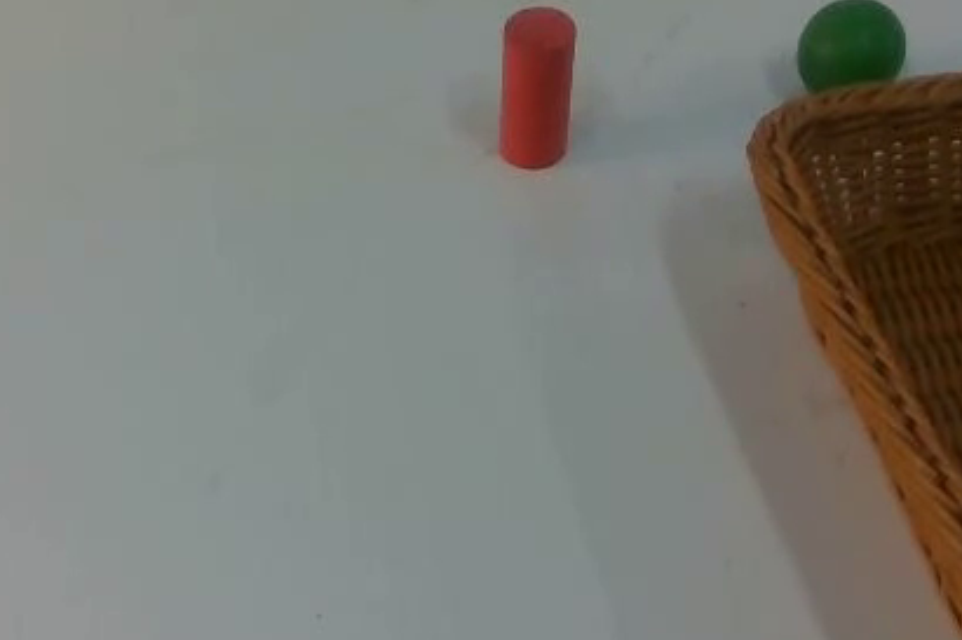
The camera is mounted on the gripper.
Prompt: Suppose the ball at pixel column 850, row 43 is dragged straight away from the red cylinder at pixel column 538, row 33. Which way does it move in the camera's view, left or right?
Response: Right.

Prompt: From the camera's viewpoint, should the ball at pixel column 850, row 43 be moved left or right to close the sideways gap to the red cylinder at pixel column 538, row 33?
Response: Left.

